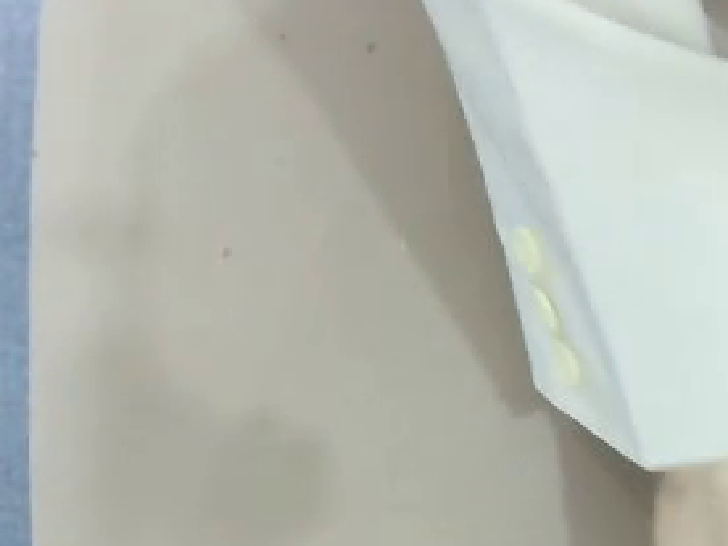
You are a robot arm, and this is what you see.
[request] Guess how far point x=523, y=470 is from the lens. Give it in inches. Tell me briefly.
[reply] The camera sees point x=523, y=470 at a depth of 14.2 inches.
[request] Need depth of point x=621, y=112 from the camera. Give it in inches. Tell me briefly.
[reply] The image puts point x=621, y=112 at a depth of 8.6 inches.
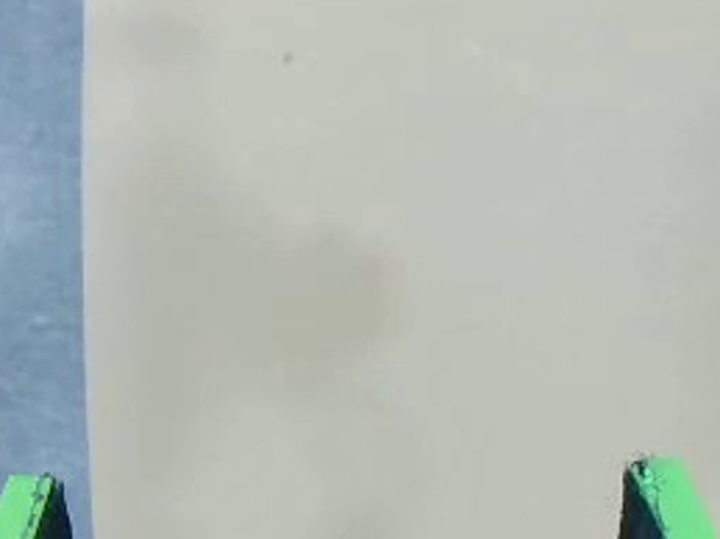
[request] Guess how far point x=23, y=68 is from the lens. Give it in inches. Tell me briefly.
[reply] The camera sees point x=23, y=68 at a depth of 46.9 inches.
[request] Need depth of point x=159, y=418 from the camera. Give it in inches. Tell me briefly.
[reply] The image puts point x=159, y=418 at a depth of 14.7 inches.
